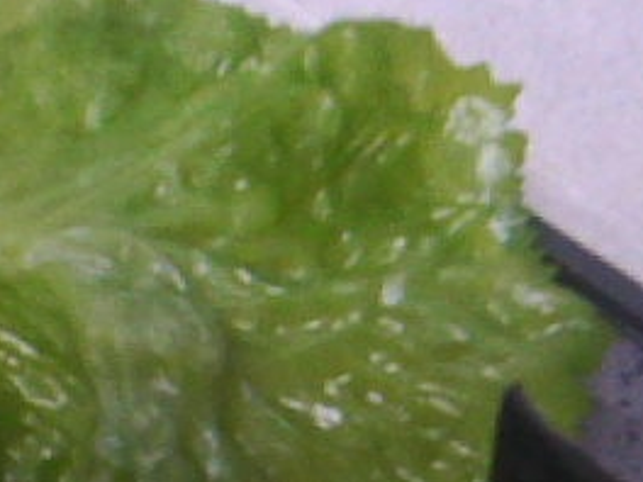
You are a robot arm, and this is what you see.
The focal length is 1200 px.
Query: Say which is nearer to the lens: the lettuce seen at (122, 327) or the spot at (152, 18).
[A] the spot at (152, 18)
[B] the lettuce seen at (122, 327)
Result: B
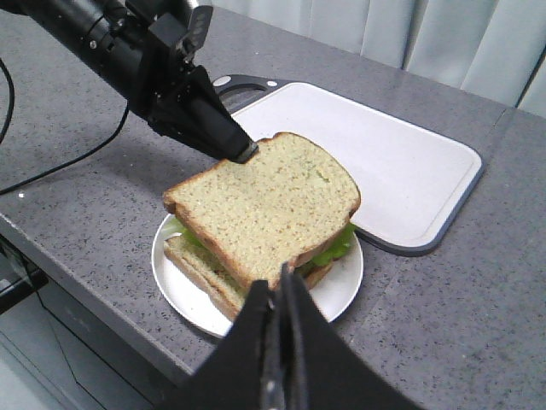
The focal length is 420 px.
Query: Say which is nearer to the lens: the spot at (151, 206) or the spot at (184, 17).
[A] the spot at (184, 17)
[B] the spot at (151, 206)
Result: A
